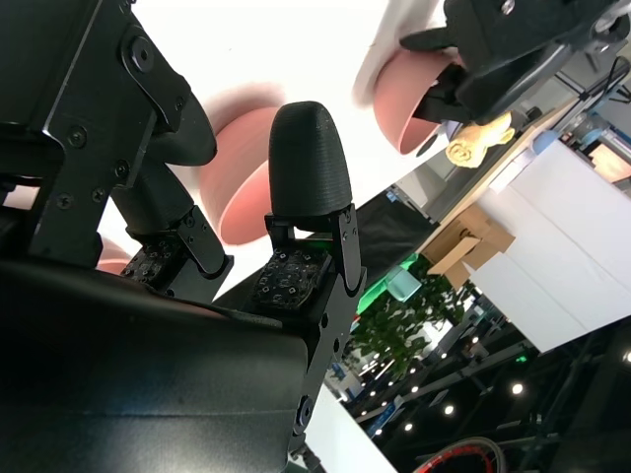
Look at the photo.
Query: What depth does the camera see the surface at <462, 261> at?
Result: roughly 221.2 cm
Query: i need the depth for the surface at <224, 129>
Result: roughly 29.3 cm
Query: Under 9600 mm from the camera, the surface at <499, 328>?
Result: yes
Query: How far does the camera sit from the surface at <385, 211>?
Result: roughly 114.9 cm
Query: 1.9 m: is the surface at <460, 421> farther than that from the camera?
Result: yes
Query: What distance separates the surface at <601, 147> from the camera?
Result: roughly 241.1 cm
